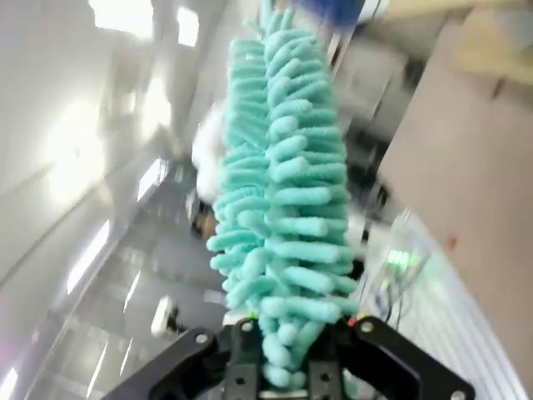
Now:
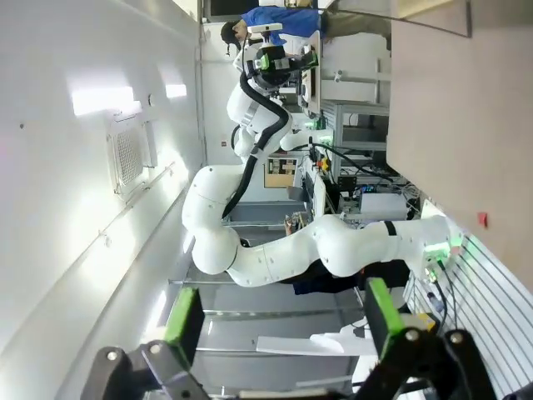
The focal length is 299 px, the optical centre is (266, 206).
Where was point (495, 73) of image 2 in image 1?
[501, 137]
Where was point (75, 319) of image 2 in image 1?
[24, 225]
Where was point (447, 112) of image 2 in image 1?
[450, 151]
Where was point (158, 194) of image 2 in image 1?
[136, 128]
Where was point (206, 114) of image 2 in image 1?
[205, 71]
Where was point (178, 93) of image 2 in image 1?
[188, 42]
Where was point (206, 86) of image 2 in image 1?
[215, 45]
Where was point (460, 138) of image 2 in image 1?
[454, 174]
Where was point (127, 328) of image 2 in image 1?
[66, 250]
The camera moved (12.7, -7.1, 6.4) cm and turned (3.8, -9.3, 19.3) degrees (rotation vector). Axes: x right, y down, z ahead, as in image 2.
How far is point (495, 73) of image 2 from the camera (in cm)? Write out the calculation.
Same point in image 1: (501, 137)
Lens distortion: too large to triangulate
Depth ≈ 36.3 cm
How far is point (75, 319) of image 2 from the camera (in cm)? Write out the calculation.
Same point in image 1: (24, 225)
Lens distortion: too large to triangulate
Depth ≈ 177.1 cm
